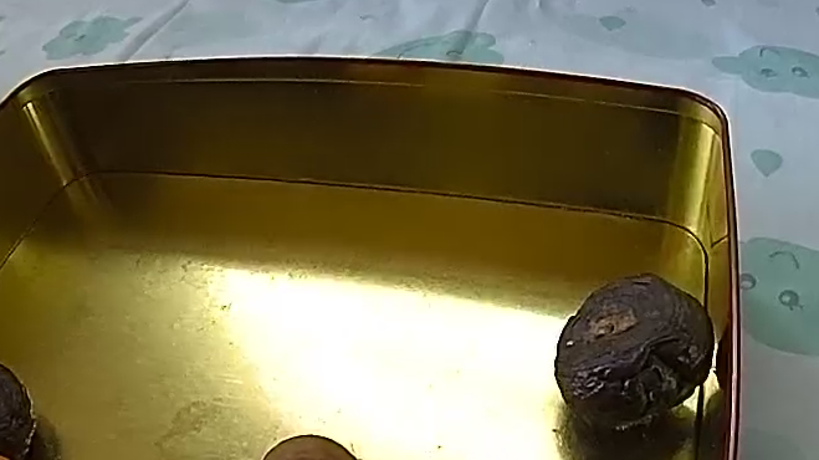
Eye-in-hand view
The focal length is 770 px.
Operator: Viewed in portrait after an anticlockwise quarter-turn, does the dark round fruit at pixel (635, 347) lie toward the top or bottom?
Robot: top
Operator: Which side of centre would the dark round fruit at pixel (635, 347) appear on in a copy of this photo wrongly mirrored left-to-right twice, right or left?
Robot: right
